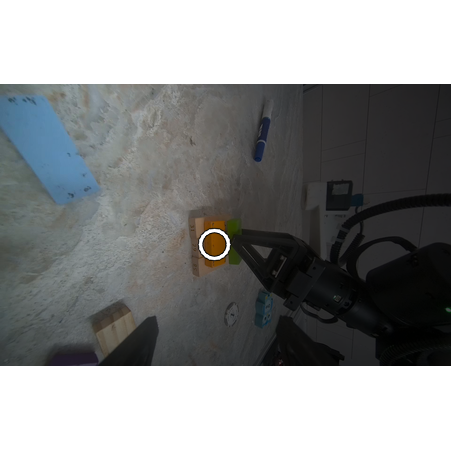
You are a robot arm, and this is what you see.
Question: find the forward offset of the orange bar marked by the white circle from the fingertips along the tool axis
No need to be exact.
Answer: approx. 5 in

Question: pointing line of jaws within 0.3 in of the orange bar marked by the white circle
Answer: no

